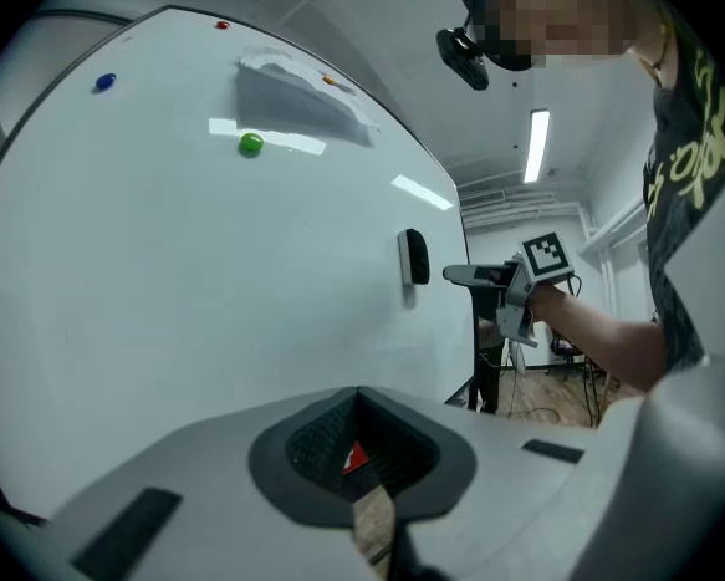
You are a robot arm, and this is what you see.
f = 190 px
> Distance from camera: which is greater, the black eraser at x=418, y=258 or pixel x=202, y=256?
The black eraser at x=418, y=258
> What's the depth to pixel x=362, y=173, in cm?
32.4 centimeters
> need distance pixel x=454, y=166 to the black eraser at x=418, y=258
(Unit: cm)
343.4 centimeters
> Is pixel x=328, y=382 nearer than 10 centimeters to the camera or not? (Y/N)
N
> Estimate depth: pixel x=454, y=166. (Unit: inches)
106.2 inches
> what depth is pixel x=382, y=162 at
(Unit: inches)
14.9 inches
